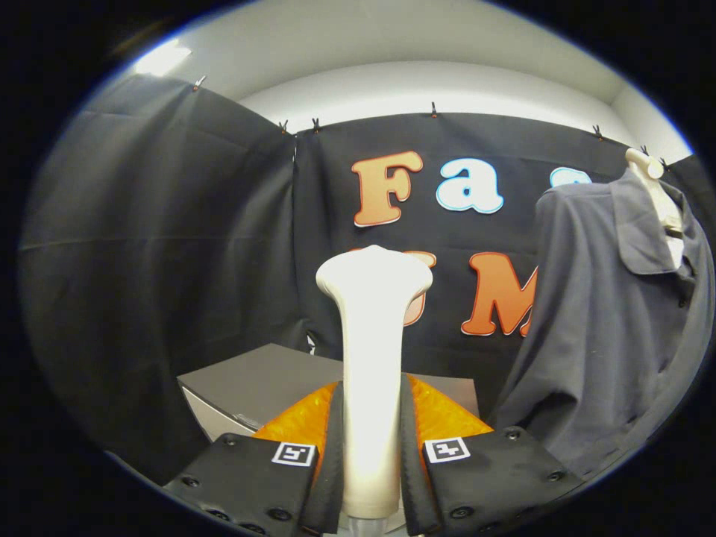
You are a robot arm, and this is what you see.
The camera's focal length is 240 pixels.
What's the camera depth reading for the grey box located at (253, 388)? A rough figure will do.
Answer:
Around 38cm.
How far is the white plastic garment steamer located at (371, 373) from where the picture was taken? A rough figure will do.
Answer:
Its depth is about 12cm.
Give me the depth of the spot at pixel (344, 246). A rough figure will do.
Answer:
Roughly 104cm.
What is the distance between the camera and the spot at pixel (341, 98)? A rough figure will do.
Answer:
Approximately 116cm.
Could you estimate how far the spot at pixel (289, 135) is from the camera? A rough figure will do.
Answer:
I'd estimate 110cm.
